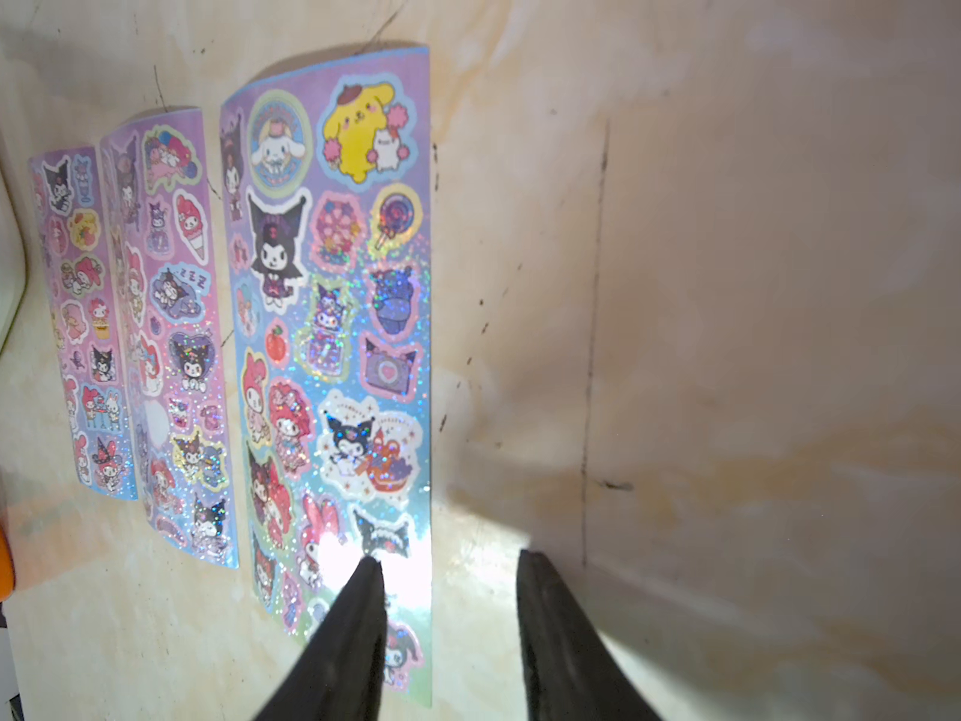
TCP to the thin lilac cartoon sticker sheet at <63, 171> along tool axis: 15.2 cm
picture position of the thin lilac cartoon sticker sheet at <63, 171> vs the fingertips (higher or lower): Higher
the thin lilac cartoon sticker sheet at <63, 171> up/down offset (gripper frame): 7.1 cm up
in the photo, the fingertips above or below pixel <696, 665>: Above
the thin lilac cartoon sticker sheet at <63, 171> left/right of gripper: Left
